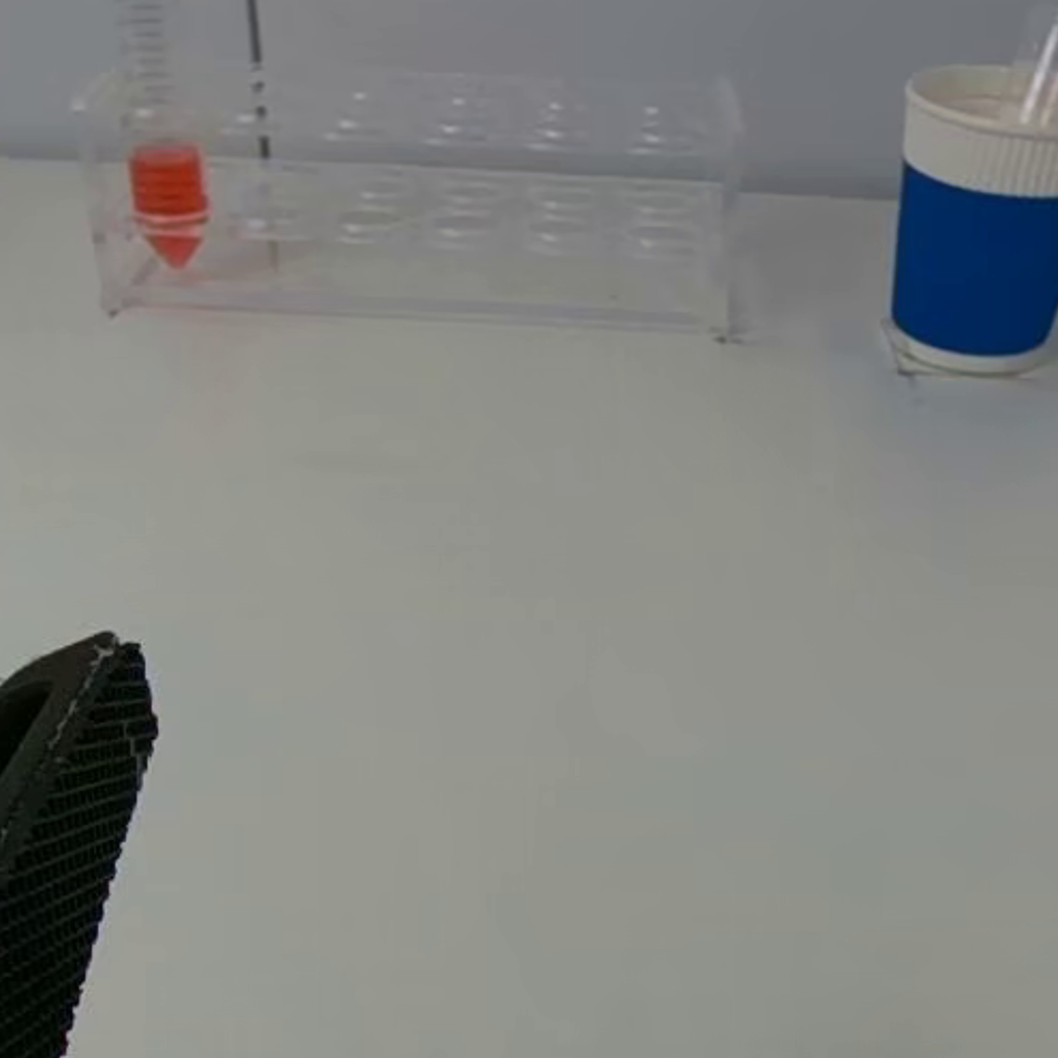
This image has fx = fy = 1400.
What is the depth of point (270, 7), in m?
0.626
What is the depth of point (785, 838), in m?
0.315
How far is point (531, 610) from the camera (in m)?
0.380
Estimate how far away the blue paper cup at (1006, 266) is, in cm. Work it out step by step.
Physical size ≈ 10.9 cm
Edges: (998, 373), (1023, 69)
Size in pixels = √((1023 − 998)² + (373 − 69)²) = 305 px
Depth = focal length × physical size ÷ size in pixels = 1400 × 10.9 ÷ 305 = 50.0 cm
